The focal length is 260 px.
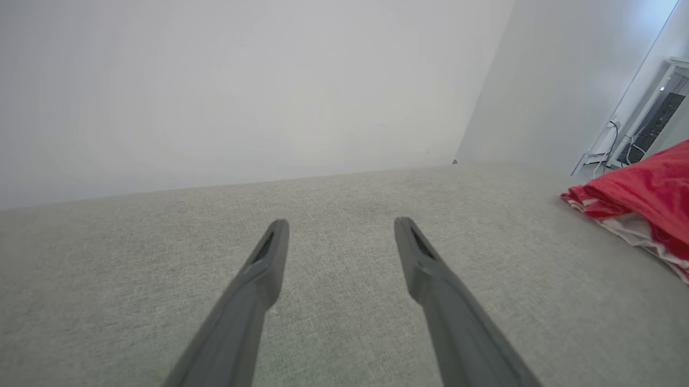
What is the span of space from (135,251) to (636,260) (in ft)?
1.50

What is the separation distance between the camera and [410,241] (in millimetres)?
85

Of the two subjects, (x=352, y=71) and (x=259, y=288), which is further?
(x=352, y=71)

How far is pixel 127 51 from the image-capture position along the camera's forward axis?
1.026 feet

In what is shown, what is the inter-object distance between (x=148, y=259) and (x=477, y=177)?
39.4cm

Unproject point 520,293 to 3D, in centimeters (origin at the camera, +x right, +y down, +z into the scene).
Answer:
(13.1, 8.2, 19.1)

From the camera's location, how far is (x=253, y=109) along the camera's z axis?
0.42 meters

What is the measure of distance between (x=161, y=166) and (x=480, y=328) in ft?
1.49

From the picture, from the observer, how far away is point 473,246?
0.760 ft

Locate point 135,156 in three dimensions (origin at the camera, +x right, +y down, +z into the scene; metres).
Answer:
(-0.294, -0.039, 0.370)

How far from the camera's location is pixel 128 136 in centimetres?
35.5

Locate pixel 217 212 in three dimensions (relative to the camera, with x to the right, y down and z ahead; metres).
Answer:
(-0.114, 0.026, 0.241)

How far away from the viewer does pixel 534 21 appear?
66.4 cm

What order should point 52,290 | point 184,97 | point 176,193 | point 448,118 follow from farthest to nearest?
1. point 448,118
2. point 184,97
3. point 176,193
4. point 52,290

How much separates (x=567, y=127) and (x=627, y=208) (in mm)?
948

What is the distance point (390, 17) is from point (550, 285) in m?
0.44

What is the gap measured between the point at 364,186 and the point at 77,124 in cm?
37.0

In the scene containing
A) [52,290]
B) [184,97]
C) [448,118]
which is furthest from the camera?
[448,118]

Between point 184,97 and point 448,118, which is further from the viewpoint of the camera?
point 448,118

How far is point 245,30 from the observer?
0.36 meters

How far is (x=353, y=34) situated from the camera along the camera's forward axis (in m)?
0.43

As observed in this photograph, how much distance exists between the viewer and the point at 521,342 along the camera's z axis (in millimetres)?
158

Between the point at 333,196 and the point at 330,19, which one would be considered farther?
the point at 330,19
